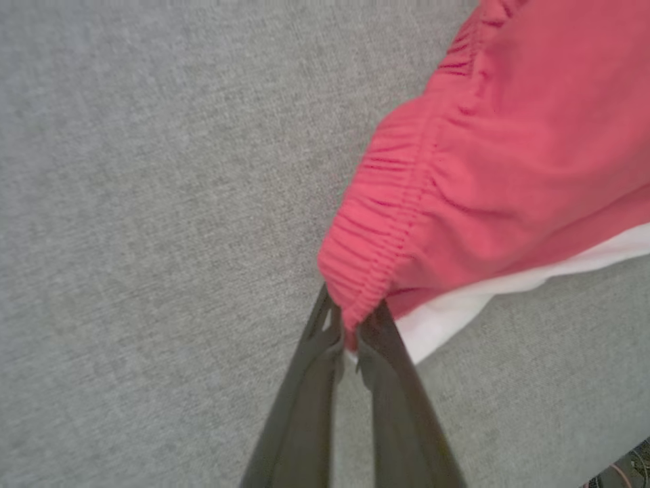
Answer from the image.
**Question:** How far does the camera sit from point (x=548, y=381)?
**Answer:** about 129mm

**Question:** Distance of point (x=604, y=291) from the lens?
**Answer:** about 133mm

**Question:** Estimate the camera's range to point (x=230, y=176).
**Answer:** about 109mm

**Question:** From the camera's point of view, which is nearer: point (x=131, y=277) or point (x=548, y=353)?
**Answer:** point (x=131, y=277)

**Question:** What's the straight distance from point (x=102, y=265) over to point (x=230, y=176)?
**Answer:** about 47mm

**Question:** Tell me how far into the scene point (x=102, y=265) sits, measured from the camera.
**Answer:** about 103mm

